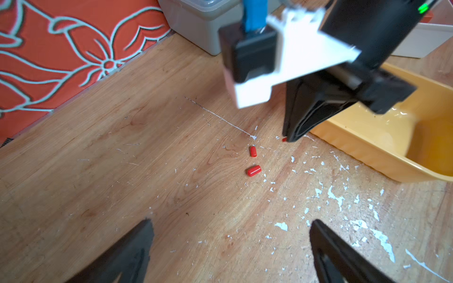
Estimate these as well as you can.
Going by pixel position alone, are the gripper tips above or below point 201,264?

above

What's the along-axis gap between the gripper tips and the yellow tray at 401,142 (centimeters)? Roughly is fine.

18 centimeters

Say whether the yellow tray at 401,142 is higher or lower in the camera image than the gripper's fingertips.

higher

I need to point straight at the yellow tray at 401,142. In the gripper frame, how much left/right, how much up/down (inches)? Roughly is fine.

right 12 inches, then down 2 inches

